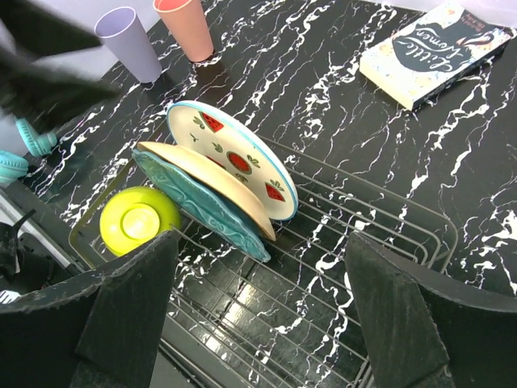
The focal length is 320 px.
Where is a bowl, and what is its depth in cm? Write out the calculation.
Pixel: (140, 212)
Edges: (101, 233), (170, 200)
Size in the image = sqrt((170 - 101)^2 + (233 - 200)^2) = 76 px
True size ≈ 9.8 cm
Distance = focal length * true size / size in the image = 320 * 9.8 / 76 = 41.3 cm
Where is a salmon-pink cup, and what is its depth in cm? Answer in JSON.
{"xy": [182, 16], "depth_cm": 57.8}
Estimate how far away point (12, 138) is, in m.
0.648
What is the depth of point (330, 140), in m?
0.517
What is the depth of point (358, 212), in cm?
45.3
